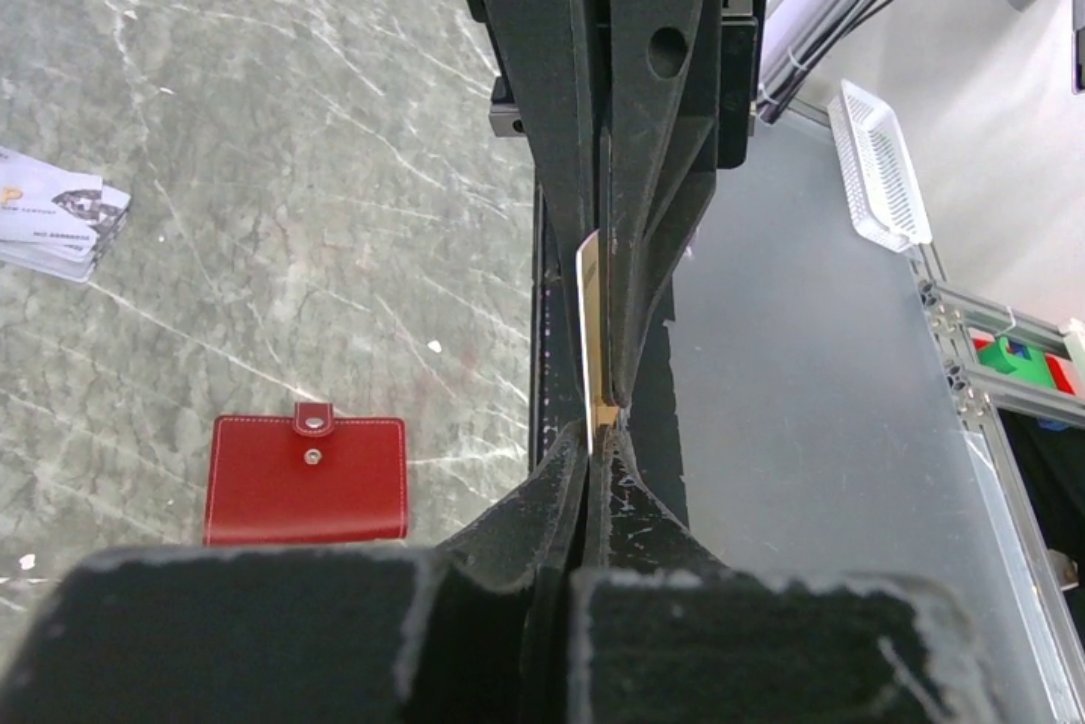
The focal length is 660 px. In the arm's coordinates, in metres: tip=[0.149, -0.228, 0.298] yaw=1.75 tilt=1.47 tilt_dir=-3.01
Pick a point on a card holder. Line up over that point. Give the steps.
Card holder: pixel (307, 478)
Going straight down, the gripper lands at: (393, 640)
Gap right in the image ≈ -0.066 m
Gap up in the image ≈ 0.079 m
Image right, in the arm's axes = (cos(yaw), sin(yaw)) = (cos(1.75), sin(1.75)) = (-0.178, 0.984)
Image up, in the arm's axes = (-sin(yaw), cos(yaw)) = (-0.984, -0.178)
Move = gap right × image right + gap up × image up = -0.066 × (-0.178, 0.984) + 0.079 × (-0.984, -0.178) = (-0.066, -0.079) m
New position = tip + move = (0.149, -0.228) + (-0.066, -0.079) = (0.083, -0.307) m
Length of the move = √((-0.066)² + (-0.079)²) = 0.103 m
Lined up to begin with (within 0.02 m)? 0.103 ≥ 0.02, so no
